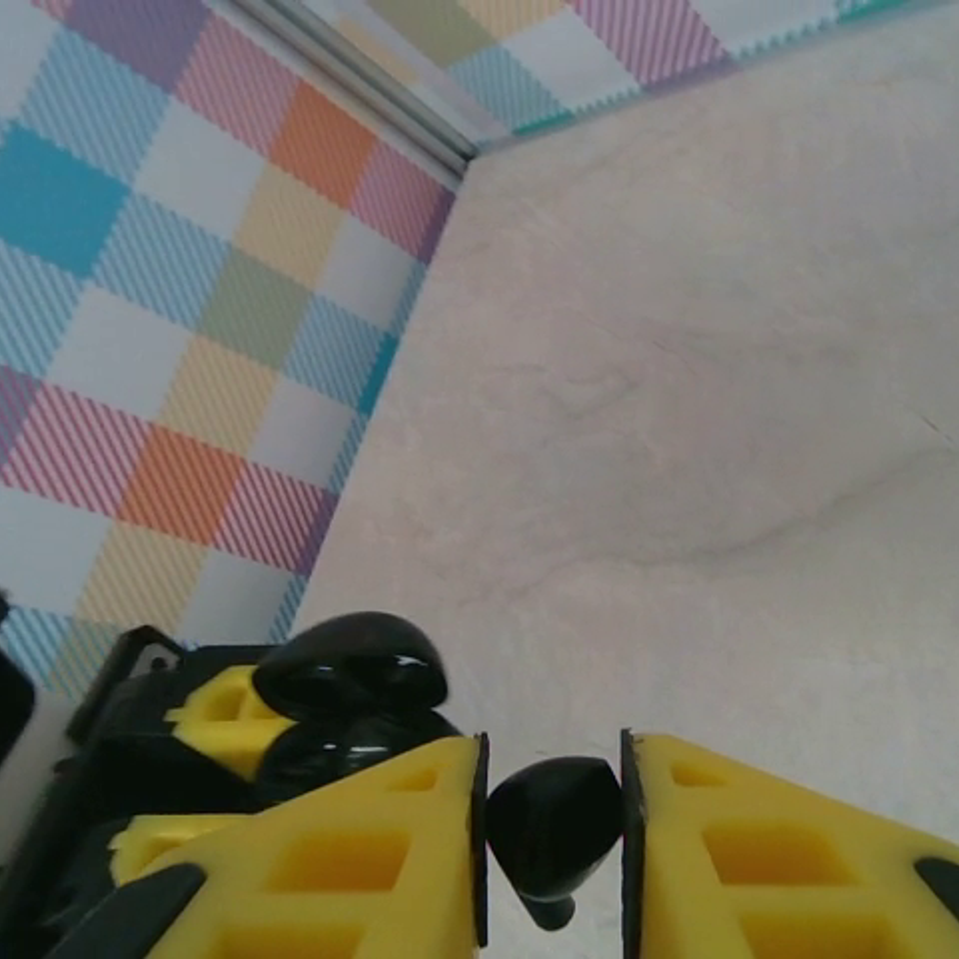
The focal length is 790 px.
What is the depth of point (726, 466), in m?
0.438
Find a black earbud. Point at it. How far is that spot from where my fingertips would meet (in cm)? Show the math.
Where the fingertips would meet: pixel (554, 778), depth ~ 9.3 cm
Black earbud: pixel (554, 830), depth ~ 8.9 cm
Forward = object depth - fingertip depth = 8.9 - 9.3 = -0.4 cm
Right of the fingertips ~ 0.0 cm
Down from the fingertips ~ 0.5 cm
Total distance = sqrt(forward**2 + right**2 + down**2) = sqrt((-0.4)**2 + 0.0**2 + 0.5**2) = 0.6 cm
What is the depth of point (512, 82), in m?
0.701
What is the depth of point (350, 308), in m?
0.788
